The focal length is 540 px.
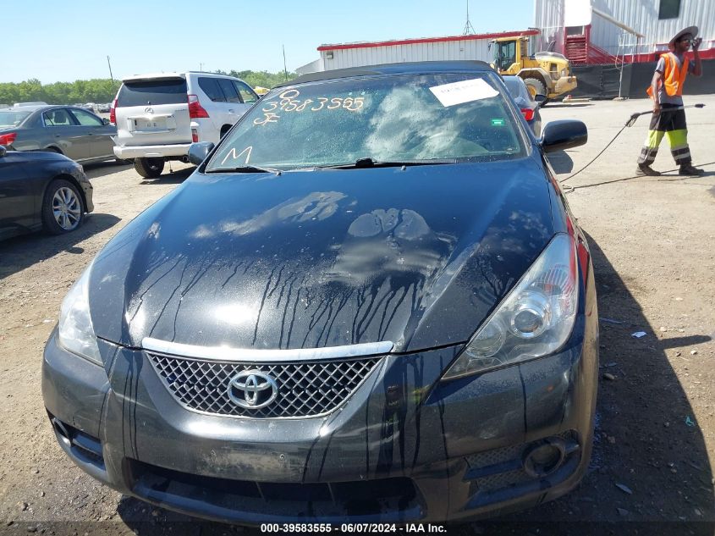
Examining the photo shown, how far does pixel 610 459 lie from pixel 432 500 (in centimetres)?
107

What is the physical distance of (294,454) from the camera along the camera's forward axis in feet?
4.71

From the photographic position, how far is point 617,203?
6.04 meters

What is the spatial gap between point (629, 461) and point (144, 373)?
1.84 metres

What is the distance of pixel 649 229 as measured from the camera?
503 cm

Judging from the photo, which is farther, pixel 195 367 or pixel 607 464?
pixel 607 464

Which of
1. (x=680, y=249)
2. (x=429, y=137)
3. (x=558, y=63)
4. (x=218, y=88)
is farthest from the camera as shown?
(x=558, y=63)

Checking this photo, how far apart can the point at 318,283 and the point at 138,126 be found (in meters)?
8.33

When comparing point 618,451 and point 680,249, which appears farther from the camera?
point 680,249

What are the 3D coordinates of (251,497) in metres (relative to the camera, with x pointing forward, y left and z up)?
(1.57, 0.31, -0.67)

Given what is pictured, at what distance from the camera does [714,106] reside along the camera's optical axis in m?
17.5

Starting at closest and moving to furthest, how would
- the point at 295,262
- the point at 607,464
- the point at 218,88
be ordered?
the point at 295,262 → the point at 607,464 → the point at 218,88

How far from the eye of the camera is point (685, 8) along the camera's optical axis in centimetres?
2711

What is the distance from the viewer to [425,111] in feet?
9.65

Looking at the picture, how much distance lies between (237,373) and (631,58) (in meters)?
31.0

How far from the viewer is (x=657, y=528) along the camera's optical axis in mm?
1815

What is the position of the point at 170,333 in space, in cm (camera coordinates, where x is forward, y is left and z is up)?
(163, 56, -20)

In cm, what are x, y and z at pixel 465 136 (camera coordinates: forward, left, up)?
(275, -55, 67)

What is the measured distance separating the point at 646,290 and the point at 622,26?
28.5 metres

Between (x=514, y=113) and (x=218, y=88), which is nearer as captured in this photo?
(x=514, y=113)

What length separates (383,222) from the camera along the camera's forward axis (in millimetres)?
2000

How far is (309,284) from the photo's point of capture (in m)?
1.70

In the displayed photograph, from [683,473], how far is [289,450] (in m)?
1.57
